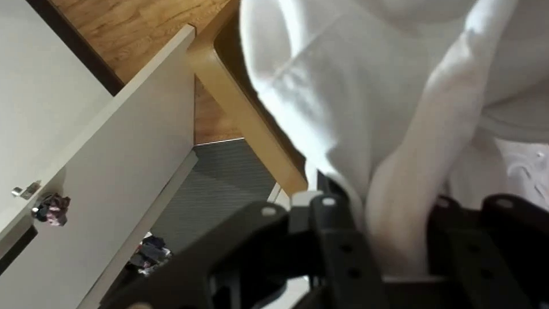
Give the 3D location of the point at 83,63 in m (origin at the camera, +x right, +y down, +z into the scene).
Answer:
(-1.016, -0.487, 2.221)

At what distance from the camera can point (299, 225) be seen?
0.125 meters

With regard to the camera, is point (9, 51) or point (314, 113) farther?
point (9, 51)

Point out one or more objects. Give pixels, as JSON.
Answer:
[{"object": "door", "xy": [132, 166]}]

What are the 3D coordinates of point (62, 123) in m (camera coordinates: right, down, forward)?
(-1.070, -0.155, 2.113)

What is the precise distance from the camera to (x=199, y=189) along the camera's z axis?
286.8 cm

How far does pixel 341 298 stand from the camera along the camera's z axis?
8.1 centimetres

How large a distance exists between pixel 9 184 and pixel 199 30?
1.103 m

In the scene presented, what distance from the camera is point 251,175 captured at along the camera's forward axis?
8.201 feet

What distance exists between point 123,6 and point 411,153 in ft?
6.861

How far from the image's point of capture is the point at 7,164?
1.887 metres

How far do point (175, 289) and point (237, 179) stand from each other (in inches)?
98.99

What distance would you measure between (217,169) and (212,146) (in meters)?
0.201

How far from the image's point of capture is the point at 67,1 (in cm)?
206.0

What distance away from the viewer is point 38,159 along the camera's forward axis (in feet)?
6.569

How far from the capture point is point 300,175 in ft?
3.656

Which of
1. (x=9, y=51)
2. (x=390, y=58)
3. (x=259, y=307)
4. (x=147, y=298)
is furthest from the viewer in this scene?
(x=9, y=51)

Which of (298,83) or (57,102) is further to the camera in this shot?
(57,102)
